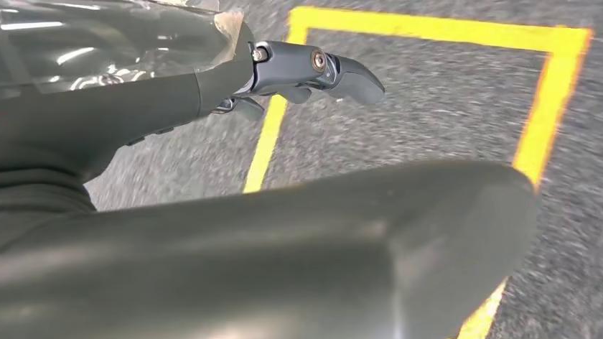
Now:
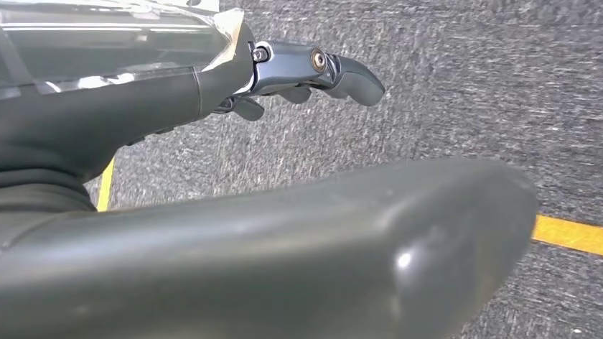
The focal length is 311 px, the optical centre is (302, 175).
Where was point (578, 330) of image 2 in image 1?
out of view
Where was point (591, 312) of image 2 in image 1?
out of view
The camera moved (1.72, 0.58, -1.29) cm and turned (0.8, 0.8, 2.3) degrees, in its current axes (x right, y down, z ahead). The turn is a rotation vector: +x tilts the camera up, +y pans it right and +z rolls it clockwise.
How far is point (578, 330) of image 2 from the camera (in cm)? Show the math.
Same point in image 1: out of view, so can't triangulate
Depth ≈ 36.5 cm
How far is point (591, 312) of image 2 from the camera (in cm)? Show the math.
Same point in image 1: out of view, so can't triangulate
Depth ≈ 36.2 cm
